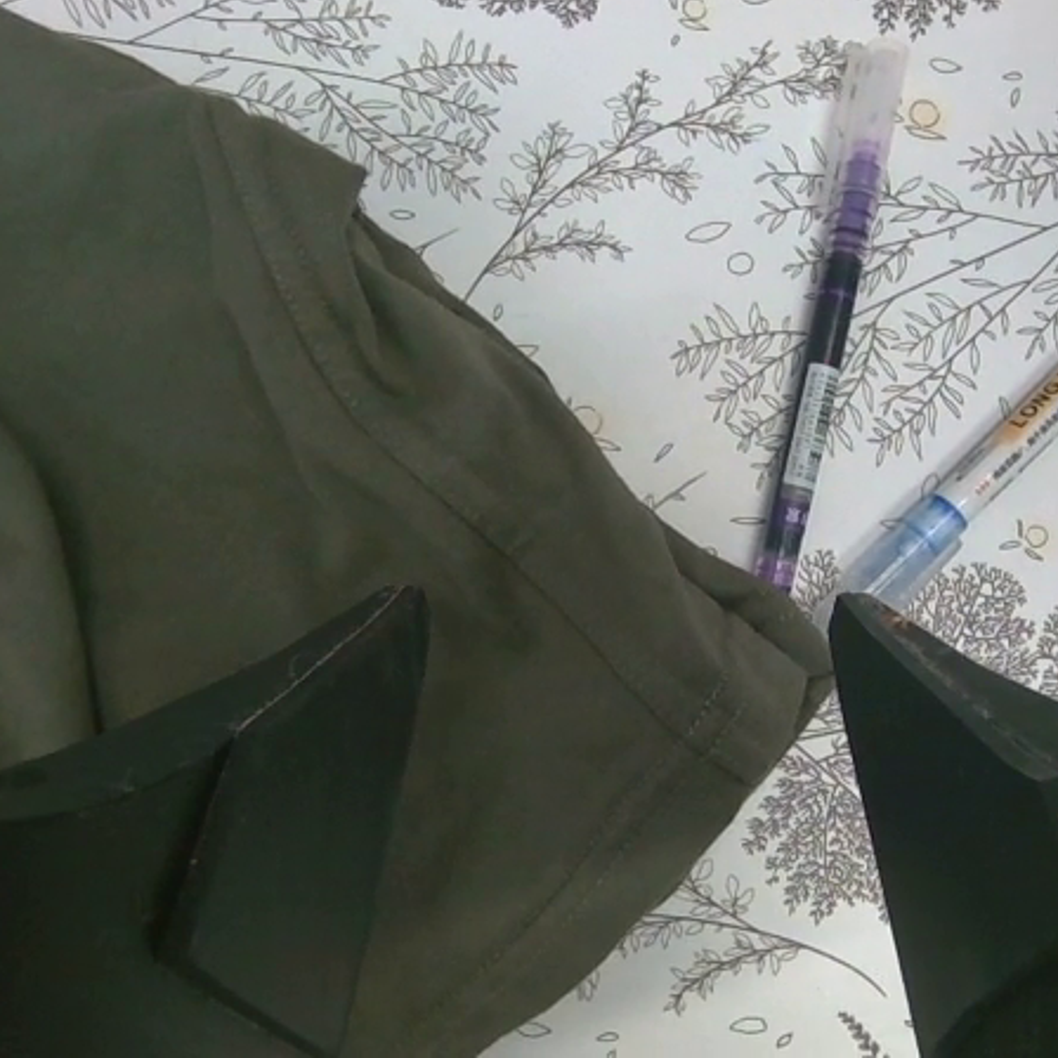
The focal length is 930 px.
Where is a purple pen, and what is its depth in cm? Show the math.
Position in the image: (877, 67)
Opposite edges: (784, 589), (879, 42)
Apparent span = √((879 - 784)² + (589 - 42)²) = 555 px
Real span ≈ 13.8 cm
Distance = focal length · real span / apparent span = 930 · 13.8 / 555 = 23.1 cm
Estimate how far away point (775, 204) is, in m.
0.232
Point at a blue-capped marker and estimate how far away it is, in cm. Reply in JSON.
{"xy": [898, 563], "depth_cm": 21.9}
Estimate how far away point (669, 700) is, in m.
0.184
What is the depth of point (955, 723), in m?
0.093
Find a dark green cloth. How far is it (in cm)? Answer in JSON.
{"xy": [199, 409], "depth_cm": 19.4}
